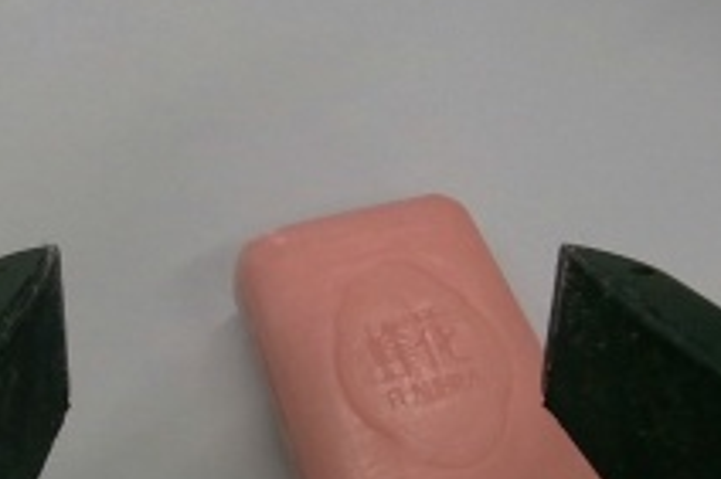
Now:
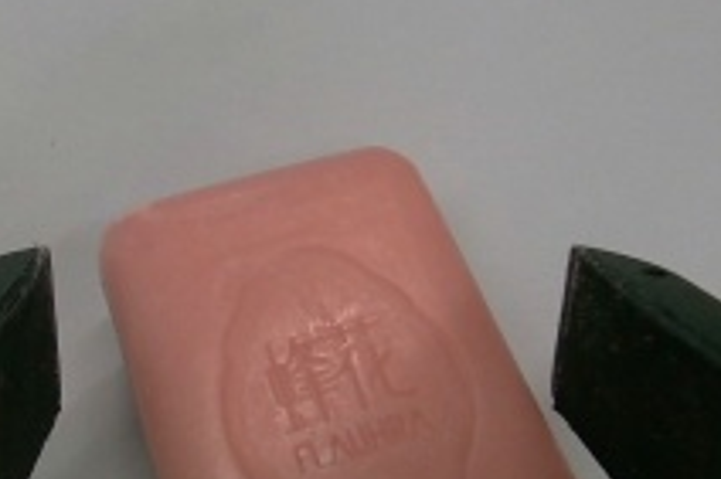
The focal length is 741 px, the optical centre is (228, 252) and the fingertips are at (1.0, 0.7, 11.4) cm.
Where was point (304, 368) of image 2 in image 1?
[393, 341]
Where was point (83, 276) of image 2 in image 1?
[225, 278]
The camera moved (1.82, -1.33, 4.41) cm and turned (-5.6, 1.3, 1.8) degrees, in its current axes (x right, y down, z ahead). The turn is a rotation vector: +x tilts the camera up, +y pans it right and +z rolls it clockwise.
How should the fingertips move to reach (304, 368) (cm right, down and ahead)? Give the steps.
Same point in image 1: (393, 341)
Lens distortion: small
Corrected for the turn = (393, 341) rotated by (5.6, -1.3, -1.8) degrees = (376, 263)
Shift in y = 263 − 368 = -105 px
Pixels from centre = 263 − 252 = 11 px
Depth = (focal length × move down − pixels from centre × move ahead) ÷ shift = (741 × (-1.33) − 11 × 4.41) ÷ (-105) = (-985.53 − 48.51) ÷ (-105) = -1034.04 ÷ (-105) = 9.8 cm
Right of the camera = (x − centre x) × depth ÷ focal length = (304 − 228) × 9.8 ÷ 741 = 1.0 cm
Down from the camera = (y − centre y) × depth ÷ focal length = (368 − 252) × 9.8 ÷ 741 = 1.5 cm
Offset = (right, down, depth) − fingertips = (1.0, 1.5, 9.8) − (1.0, 0.7, 11.4) = (0.0, 0.8, -1.6) cm
Between the fingers? yes
